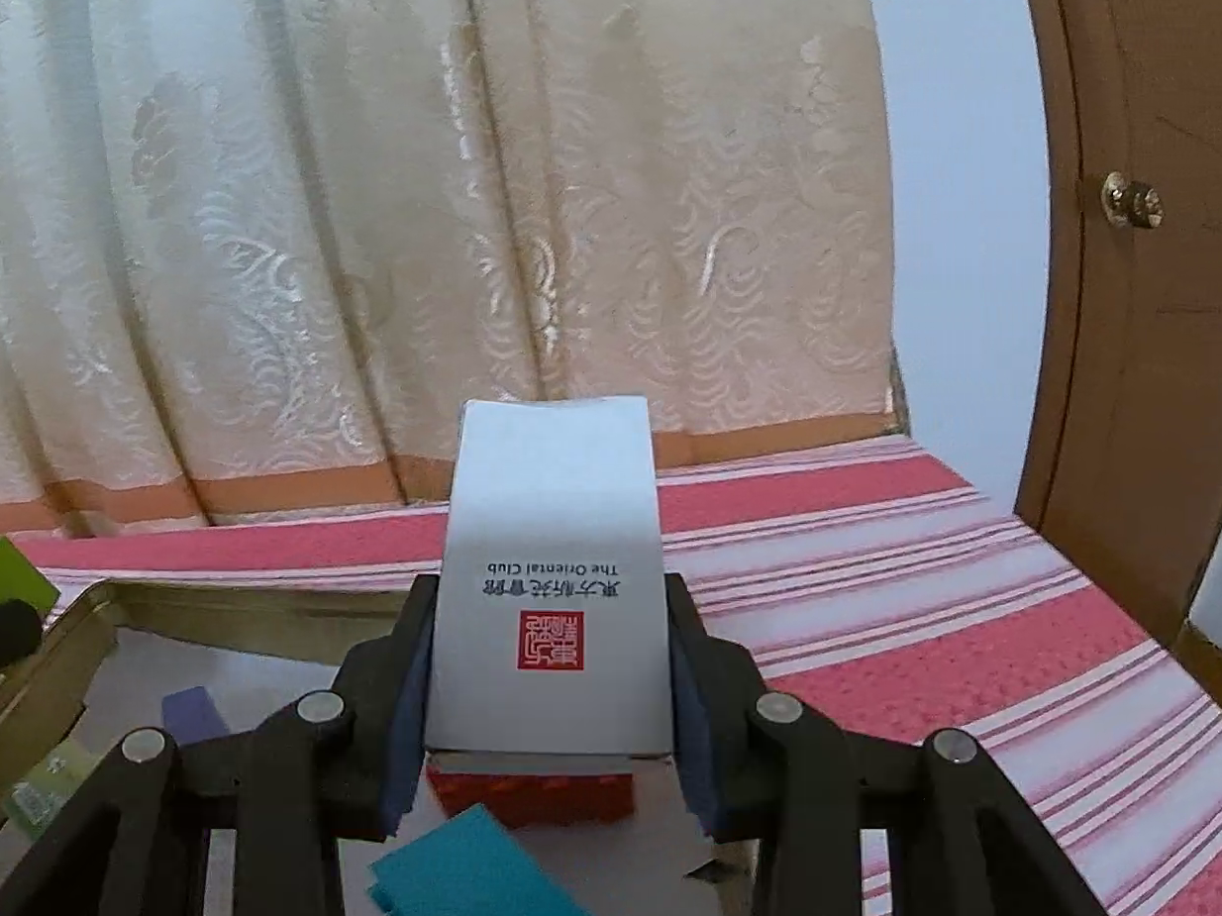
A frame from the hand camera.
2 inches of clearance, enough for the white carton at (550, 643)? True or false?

true

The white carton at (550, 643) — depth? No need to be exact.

It's roughly 4 inches from the lens.

